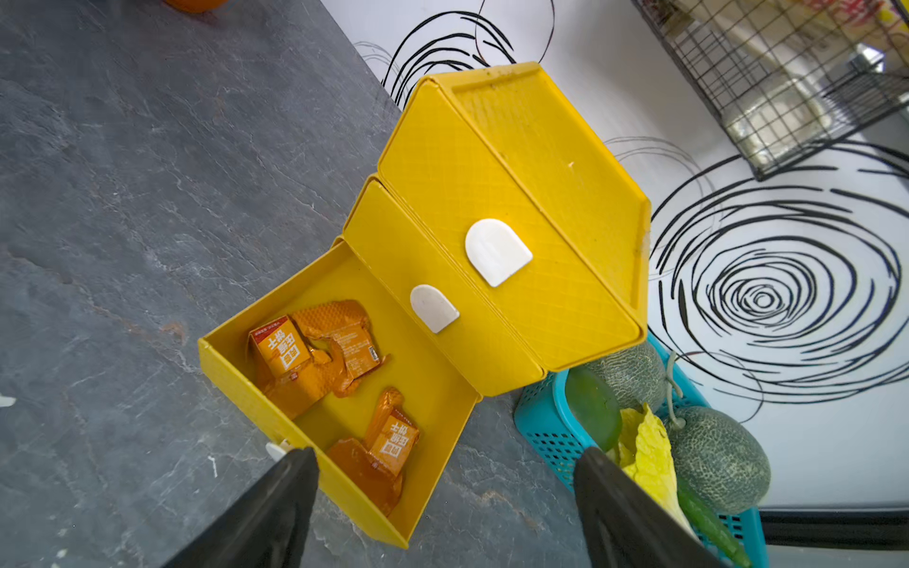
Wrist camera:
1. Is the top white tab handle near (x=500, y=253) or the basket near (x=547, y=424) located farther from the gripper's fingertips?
the basket
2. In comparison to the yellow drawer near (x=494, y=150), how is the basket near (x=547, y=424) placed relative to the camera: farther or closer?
farther
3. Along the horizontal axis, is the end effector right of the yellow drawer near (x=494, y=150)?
nope
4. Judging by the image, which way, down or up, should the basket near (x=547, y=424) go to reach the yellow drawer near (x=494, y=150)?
up
